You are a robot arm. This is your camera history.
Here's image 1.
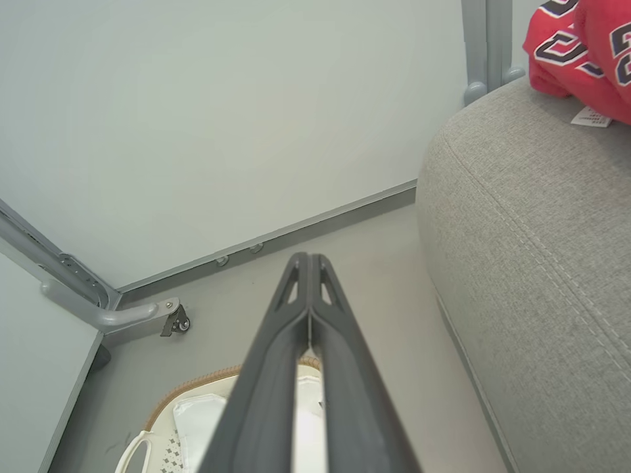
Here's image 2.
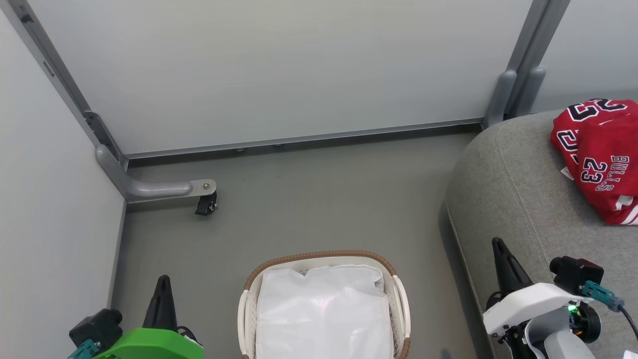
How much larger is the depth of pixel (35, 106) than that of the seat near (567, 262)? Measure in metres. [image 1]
about 0.32 m
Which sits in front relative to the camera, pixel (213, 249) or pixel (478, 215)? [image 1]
pixel (478, 215)
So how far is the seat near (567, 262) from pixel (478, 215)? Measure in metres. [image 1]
about 0.08 m
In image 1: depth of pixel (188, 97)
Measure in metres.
about 0.56 m
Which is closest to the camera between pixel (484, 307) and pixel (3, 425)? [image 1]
pixel (484, 307)
